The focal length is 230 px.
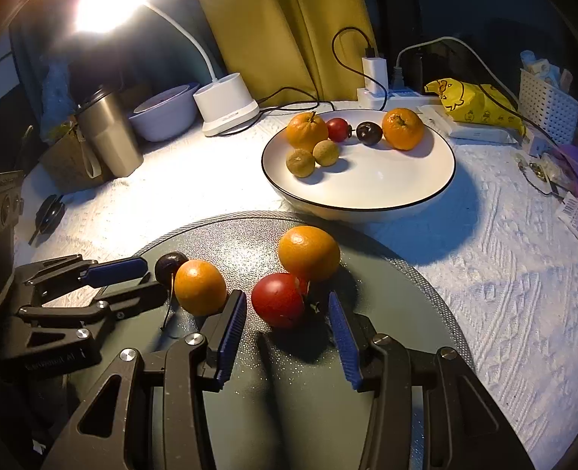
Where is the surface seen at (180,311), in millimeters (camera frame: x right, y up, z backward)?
(-77, -55, -146)

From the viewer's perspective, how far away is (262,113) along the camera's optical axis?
13.80 inches

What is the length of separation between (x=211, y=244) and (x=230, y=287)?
0.155ft

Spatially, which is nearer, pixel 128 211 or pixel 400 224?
pixel 400 224

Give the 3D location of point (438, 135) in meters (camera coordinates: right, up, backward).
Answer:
(0.148, 0.098, -0.180)

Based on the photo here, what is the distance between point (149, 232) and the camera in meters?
0.214

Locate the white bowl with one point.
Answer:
(423, 198)

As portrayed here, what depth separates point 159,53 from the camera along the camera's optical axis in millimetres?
326

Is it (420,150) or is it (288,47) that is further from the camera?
(288,47)

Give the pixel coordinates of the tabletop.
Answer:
[498, 289]

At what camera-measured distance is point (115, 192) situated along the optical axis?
0.296 meters

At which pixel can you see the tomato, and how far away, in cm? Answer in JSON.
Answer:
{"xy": [278, 300], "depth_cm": 11.2}

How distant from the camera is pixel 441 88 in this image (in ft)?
0.717

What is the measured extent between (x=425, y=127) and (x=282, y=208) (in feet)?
0.571

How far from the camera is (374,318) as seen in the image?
0.391ft

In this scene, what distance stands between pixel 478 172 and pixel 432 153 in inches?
2.54

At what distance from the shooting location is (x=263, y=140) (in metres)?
0.292

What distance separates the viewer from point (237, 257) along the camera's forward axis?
17.0 cm

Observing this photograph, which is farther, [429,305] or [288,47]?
[288,47]

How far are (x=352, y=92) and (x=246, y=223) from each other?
0.312 metres
